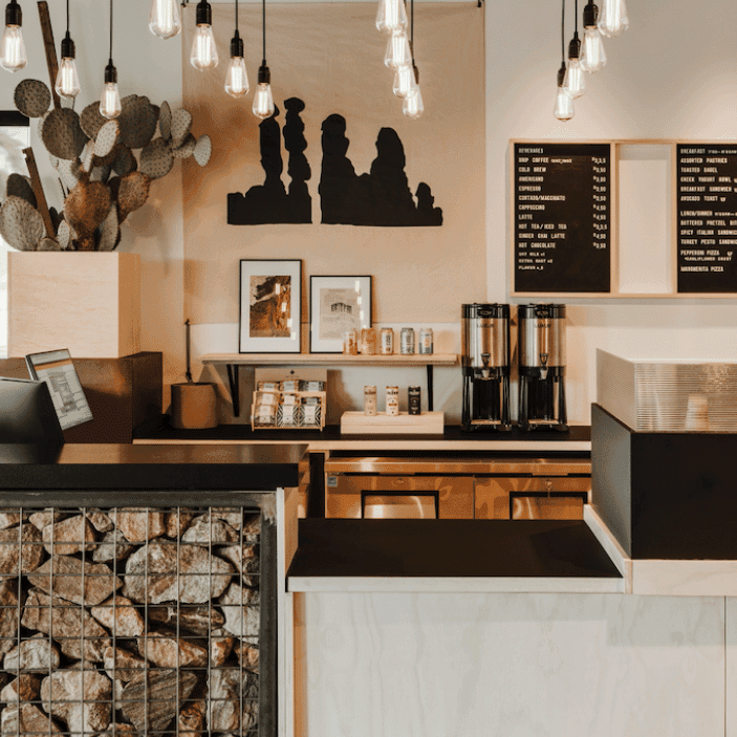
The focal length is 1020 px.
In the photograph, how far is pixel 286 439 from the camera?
4.43 meters

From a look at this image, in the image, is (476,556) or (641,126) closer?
(476,556)

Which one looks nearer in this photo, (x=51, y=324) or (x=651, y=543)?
(x=651, y=543)

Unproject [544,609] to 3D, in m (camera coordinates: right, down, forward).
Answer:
(0.37, 0.51, 2.13)

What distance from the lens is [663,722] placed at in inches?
83.3

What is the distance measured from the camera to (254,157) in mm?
4792

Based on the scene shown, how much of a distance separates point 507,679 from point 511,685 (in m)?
0.01

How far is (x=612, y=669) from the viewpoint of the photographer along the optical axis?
6.96ft

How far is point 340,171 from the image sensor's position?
188 inches

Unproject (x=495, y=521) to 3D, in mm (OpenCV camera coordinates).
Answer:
(331, 400, 2631)

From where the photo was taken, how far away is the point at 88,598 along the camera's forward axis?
216 centimetres

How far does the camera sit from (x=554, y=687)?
213 cm

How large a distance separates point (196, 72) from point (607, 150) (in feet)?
6.28

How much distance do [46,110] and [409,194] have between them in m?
1.62

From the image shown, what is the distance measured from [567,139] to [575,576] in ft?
9.78

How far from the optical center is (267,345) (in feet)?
15.8

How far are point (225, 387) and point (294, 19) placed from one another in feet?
5.66

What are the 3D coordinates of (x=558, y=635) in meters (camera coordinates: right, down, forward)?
(0.40, 0.57, 2.13)

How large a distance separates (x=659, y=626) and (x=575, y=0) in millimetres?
3000

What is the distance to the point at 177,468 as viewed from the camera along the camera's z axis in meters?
2.11

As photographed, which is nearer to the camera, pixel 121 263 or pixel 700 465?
pixel 700 465
